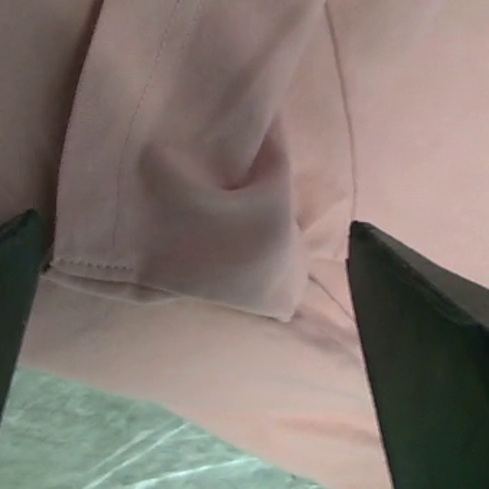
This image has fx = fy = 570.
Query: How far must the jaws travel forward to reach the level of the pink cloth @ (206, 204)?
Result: 0.7in ahead.
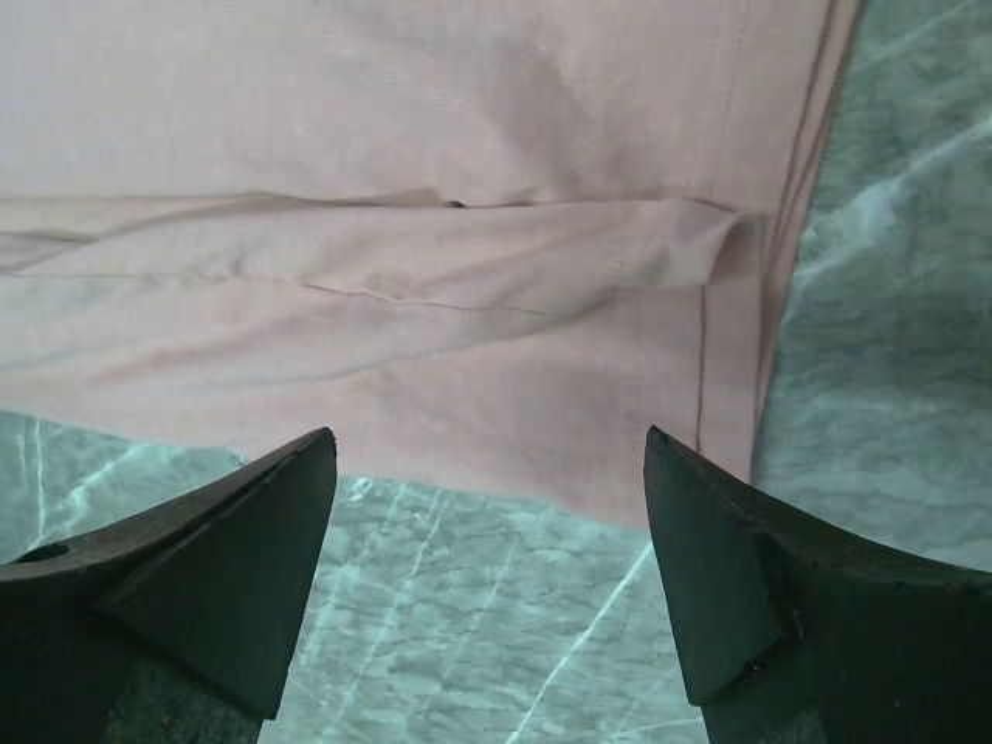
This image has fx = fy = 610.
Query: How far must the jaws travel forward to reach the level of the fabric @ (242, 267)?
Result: 4.1in ahead.
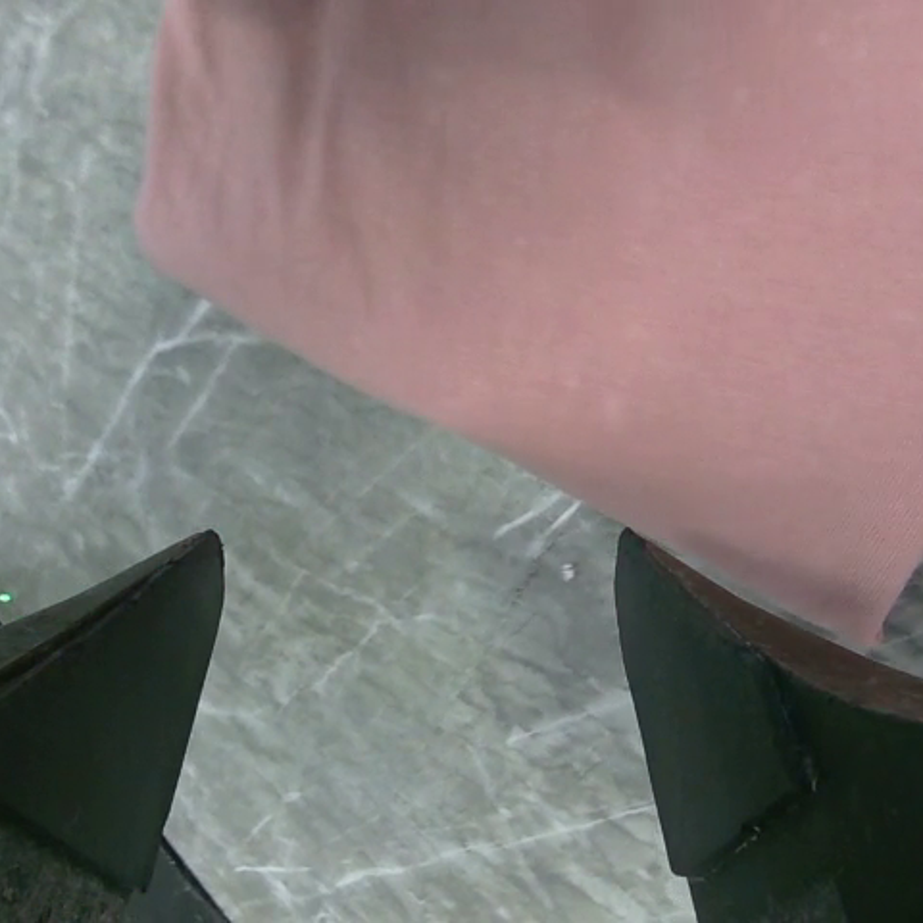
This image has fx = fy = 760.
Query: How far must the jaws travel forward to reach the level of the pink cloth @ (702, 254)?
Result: 1.7in ahead.
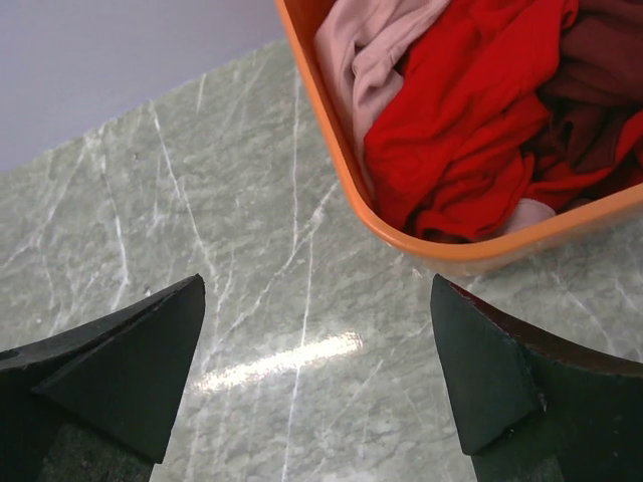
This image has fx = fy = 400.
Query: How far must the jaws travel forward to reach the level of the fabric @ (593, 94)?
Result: 5.2in ahead.
